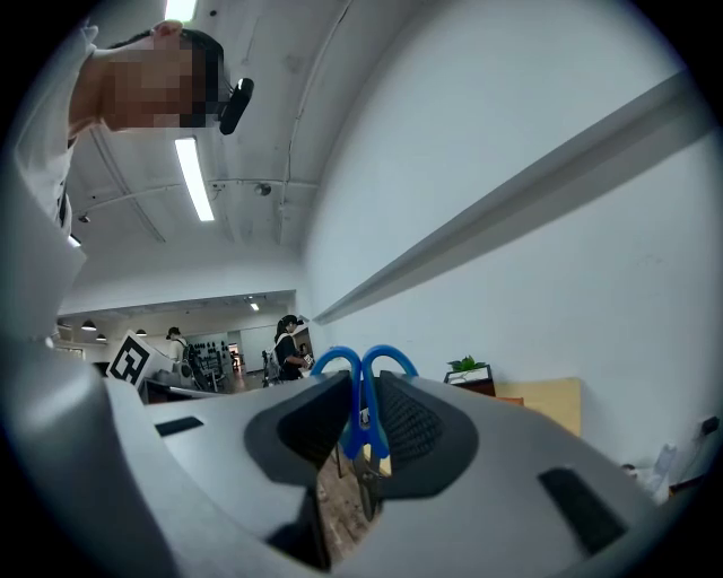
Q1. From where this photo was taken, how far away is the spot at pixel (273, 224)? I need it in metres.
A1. 3.012 m

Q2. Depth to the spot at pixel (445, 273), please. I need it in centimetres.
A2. 88.6 cm

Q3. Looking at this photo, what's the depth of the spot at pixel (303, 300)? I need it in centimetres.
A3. 340.2 cm

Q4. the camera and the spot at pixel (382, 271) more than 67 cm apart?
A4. yes

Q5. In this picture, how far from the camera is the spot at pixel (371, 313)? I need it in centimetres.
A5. 161.6 cm

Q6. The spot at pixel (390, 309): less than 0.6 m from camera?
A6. no

